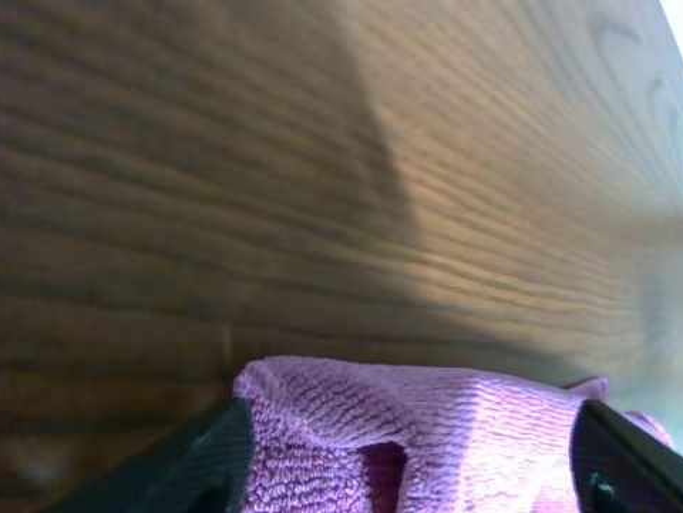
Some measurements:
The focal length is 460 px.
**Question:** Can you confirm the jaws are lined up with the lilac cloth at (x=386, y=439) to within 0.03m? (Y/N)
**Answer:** Y

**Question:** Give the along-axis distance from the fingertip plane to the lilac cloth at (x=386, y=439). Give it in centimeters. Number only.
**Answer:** 1.2

